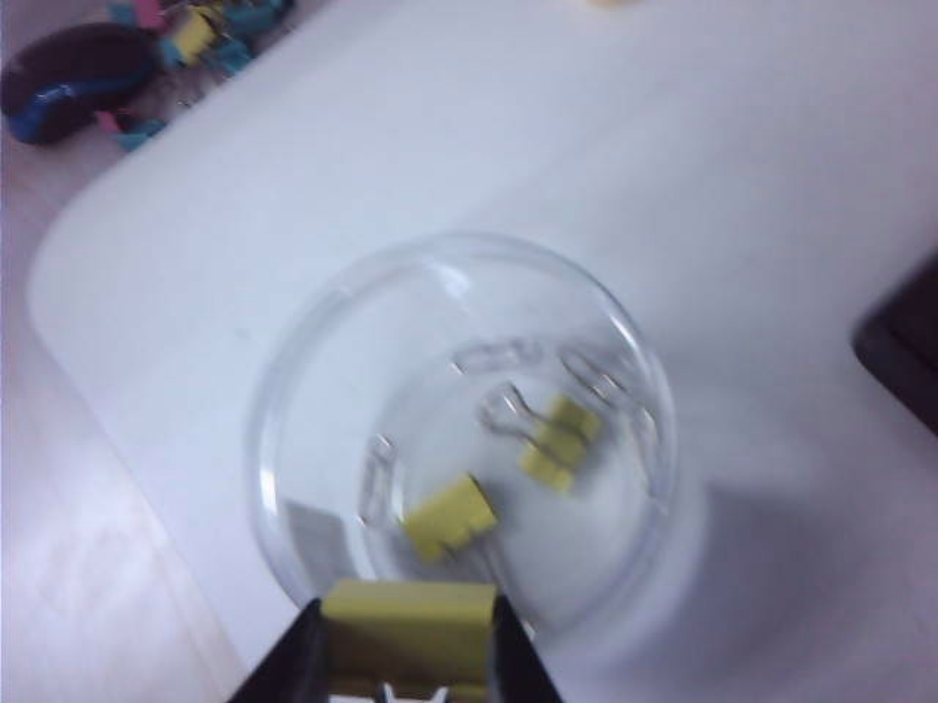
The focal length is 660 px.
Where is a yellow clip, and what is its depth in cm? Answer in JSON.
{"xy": [458, 513], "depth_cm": 19.9}
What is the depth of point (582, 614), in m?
0.189
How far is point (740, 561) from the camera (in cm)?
18.4
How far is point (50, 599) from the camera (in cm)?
30.2
